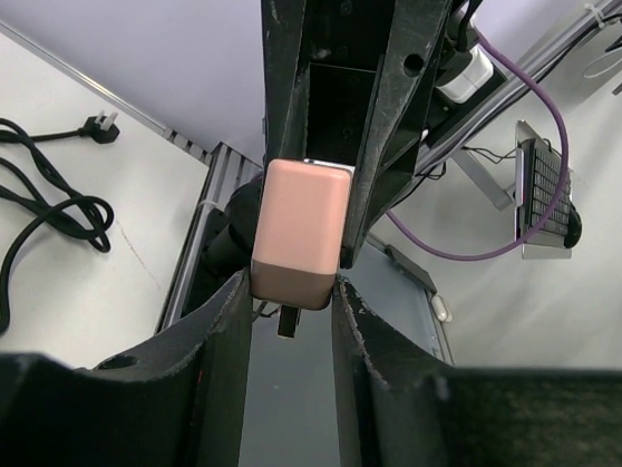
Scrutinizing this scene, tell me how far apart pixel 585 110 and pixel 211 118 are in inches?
28.41

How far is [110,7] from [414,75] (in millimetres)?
638

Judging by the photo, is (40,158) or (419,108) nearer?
(419,108)

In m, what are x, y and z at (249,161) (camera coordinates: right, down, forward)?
(-0.114, -0.134, 0.809)

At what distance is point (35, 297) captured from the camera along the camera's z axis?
1.291ft

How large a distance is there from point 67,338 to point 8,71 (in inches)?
14.58

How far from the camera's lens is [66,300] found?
411 mm

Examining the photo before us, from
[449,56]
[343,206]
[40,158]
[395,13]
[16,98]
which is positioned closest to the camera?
[343,206]

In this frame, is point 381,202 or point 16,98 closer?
point 381,202

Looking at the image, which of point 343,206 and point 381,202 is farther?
point 381,202

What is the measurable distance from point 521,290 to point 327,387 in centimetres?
130.2

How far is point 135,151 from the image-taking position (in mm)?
614

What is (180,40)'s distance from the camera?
0.67 meters

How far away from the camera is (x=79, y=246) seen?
0.46 meters

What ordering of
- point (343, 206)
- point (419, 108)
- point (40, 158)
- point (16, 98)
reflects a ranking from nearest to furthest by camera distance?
point (343, 206) < point (419, 108) < point (40, 158) < point (16, 98)

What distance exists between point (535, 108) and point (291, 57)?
738mm

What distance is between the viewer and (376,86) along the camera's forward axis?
0.17 metres

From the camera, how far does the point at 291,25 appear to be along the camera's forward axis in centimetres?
16.7

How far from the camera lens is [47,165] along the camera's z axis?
0.45 m

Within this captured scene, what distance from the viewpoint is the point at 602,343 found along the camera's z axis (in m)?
1.31

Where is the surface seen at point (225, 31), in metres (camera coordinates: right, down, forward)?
(-0.130, -0.307, 0.660)

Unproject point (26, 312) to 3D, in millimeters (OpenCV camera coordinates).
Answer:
(-250, 69, 379)

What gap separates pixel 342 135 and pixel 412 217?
0.78 m
